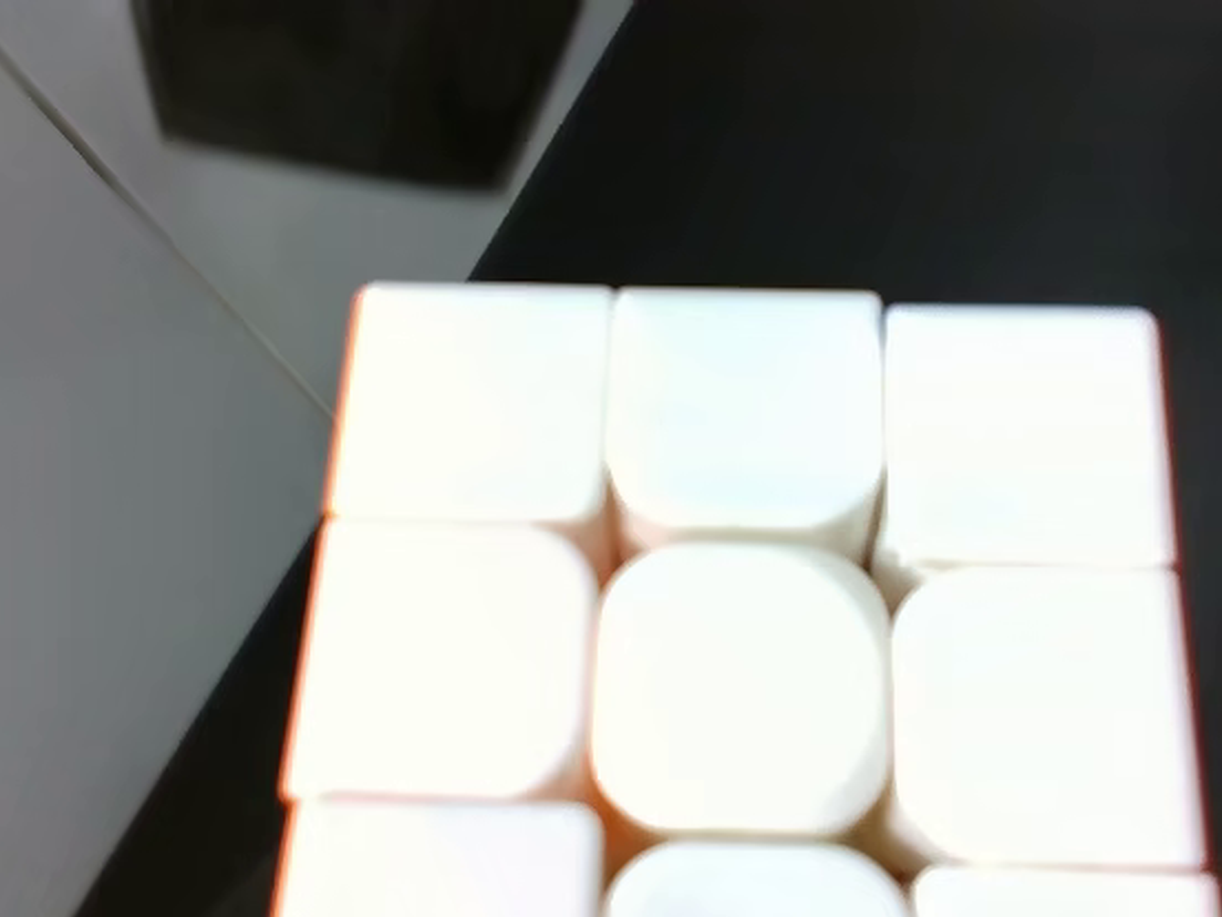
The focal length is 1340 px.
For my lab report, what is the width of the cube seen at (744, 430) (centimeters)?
Around 2 centimeters, I'd say.
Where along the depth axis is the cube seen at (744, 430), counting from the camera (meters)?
Depth: 0.09 meters.
